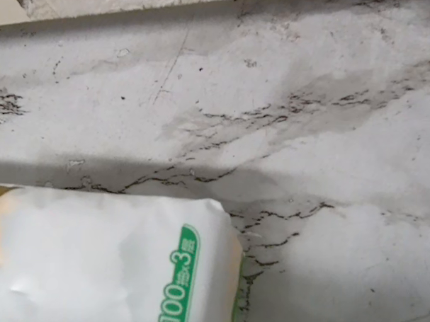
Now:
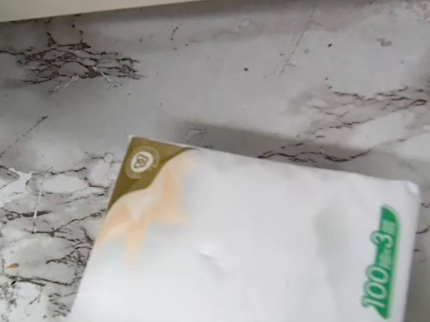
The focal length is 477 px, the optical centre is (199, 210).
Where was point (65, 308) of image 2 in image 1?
out of view
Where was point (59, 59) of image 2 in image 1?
out of view
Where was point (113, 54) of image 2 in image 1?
out of view
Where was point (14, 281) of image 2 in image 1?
out of view
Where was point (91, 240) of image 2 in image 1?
out of view
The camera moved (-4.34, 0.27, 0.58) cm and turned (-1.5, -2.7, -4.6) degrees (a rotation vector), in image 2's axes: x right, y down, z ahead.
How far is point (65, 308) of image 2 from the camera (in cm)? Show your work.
In image 1: out of view, so can't triangulate
Estimated depth ≈ 19.3 cm
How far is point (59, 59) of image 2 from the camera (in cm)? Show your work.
In image 1: out of view, so can't triangulate
Estimated depth ≈ 24.8 cm
